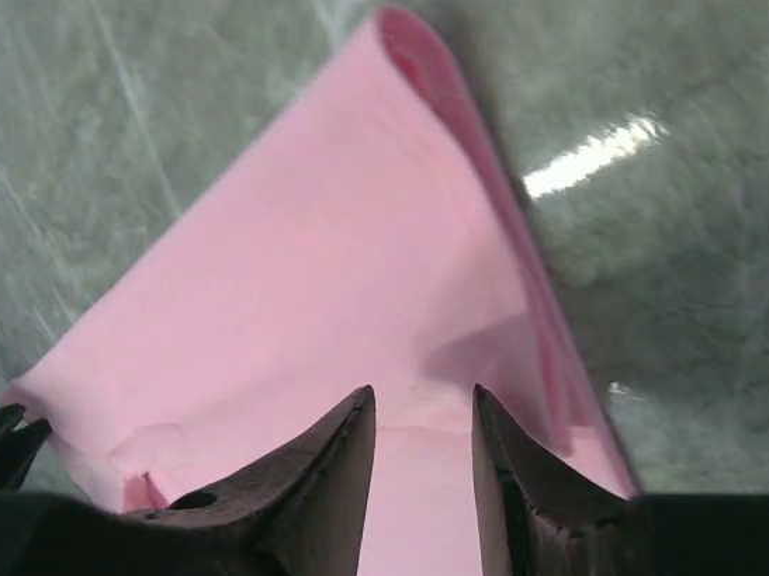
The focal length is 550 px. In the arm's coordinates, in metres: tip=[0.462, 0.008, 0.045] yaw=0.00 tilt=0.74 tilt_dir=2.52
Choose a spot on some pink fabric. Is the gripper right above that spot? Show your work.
Pink fabric: at (360, 252)
Going straight down, the gripper lands at: (471, 365)
Offset right in the picture ~ -0.043 m
Offset up in the picture ~ 0.027 m
Picture right, in the arm's axes = (cos(yaw), sin(yaw)) = (cos(0.00), sin(0.00)) = (1.000, 0.000)
Picture up, in the arm's axes = (-sin(yaw), cos(yaw)) = (0.000, 1.000)
Move = offset right * picture right + offset up * picture up = -0.043 * (1.000, 0.000) + 0.027 * (0.000, 1.000) = (-0.043, 0.027) m
Goal = tip + move = (0.462, 0.008) + (-0.043, 0.027) = (0.419, 0.035) m
Distance to move = sqrt((-0.043)**2 + 0.027**2) = 0.051 m
Lined up (within 0.02 m)? 0.051 >= 0.02, so no
